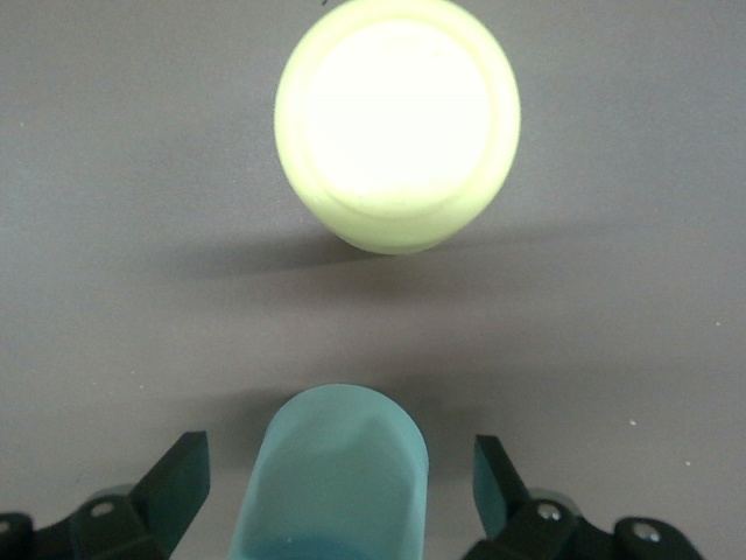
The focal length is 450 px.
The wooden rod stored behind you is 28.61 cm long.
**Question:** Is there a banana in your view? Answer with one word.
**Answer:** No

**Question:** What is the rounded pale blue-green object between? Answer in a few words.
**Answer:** The two black gripper fingers.

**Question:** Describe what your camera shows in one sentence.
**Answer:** A bright pale yellow-green round object and a pale blue-green rounded object are on a plain grey surface, with two black gripper fingers at the bottom of the view.

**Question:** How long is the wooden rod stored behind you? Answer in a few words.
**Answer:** 28.61 cm

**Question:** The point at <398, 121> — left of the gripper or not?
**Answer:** no

